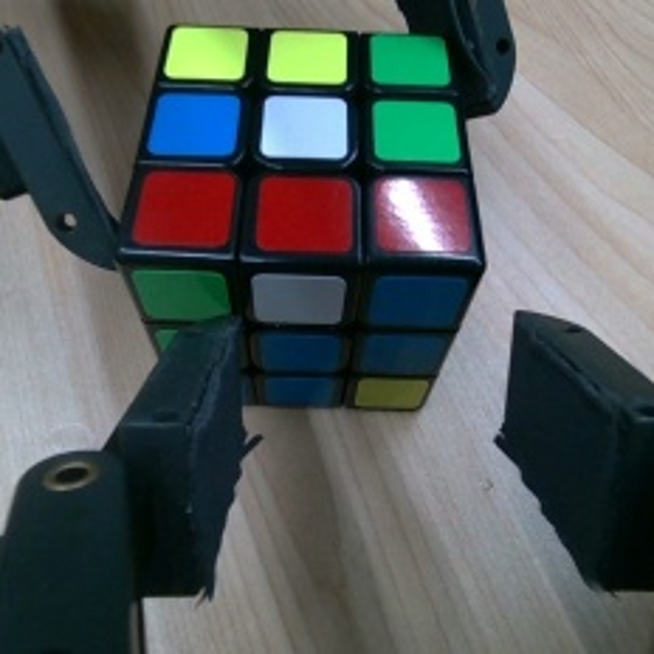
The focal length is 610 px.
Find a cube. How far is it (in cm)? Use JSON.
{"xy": [303, 207], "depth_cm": 8.1}
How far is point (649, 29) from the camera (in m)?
0.21
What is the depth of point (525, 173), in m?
0.18
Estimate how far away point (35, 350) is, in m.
0.14
